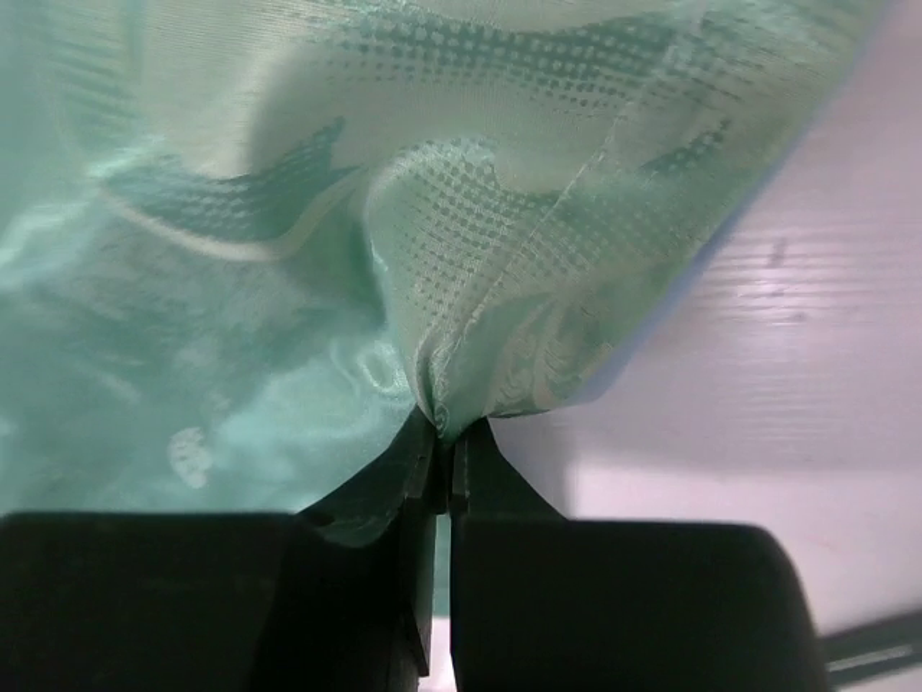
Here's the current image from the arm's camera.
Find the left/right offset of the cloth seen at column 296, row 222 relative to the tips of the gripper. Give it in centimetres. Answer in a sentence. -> The sideways correction needed to align the end effector with the cloth seen at column 296, row 222 is 3.8 cm to the left.
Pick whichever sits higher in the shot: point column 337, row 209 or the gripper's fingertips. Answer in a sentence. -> Point column 337, row 209 is higher in the shot.
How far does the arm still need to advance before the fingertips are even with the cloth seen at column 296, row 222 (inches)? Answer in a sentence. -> The forward offset of the cloth seen at column 296, row 222 from the gripper's fingertips along the tool axis is 1.1 in.
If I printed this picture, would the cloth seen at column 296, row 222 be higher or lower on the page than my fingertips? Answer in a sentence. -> The cloth seen at column 296, row 222 is higher in the picture.
